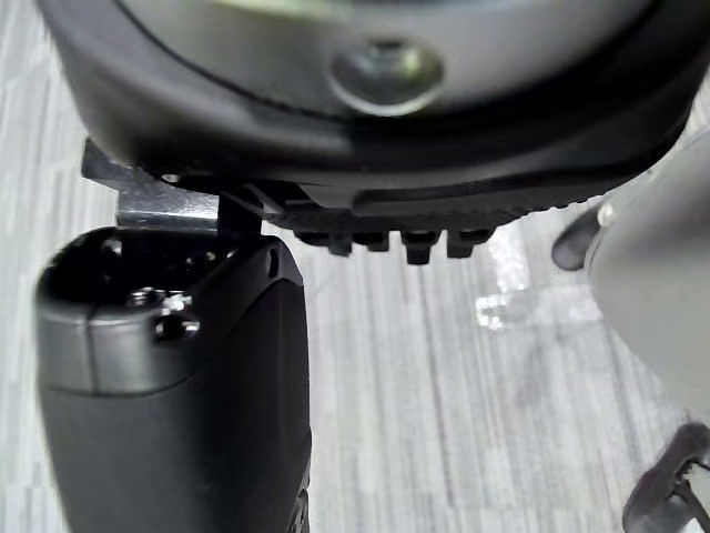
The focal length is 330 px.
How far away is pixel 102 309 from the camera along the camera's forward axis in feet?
0.148

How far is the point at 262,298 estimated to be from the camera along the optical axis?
0.220 feet

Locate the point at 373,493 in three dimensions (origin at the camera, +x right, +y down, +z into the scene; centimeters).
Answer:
(2.2, 43.8, 66.0)

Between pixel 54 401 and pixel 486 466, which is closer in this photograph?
pixel 54 401

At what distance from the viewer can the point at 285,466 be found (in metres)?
0.074

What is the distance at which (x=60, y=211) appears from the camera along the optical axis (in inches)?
37.77

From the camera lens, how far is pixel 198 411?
0.050 meters

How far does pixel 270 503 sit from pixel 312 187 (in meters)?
0.065

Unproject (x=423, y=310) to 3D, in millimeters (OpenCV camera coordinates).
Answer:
(115, 72, 627)

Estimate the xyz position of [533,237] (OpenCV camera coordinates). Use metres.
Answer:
(0.288, -0.059, 0.563)

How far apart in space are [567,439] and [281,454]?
64.3cm

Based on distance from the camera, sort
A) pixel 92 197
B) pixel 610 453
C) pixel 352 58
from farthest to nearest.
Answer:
pixel 92 197, pixel 610 453, pixel 352 58

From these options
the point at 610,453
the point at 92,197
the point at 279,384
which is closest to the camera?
the point at 279,384

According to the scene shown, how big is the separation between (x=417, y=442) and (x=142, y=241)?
26.48 inches

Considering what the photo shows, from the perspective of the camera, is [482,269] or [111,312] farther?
[482,269]

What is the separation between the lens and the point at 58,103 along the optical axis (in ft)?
3.129

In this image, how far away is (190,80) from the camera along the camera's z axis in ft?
0.154

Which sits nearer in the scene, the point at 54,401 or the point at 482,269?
the point at 54,401

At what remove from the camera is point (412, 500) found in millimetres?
634

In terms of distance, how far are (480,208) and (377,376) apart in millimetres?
625

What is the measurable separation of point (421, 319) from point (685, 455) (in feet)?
1.387

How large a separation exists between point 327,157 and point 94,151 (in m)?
0.044

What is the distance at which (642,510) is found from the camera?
472 millimetres
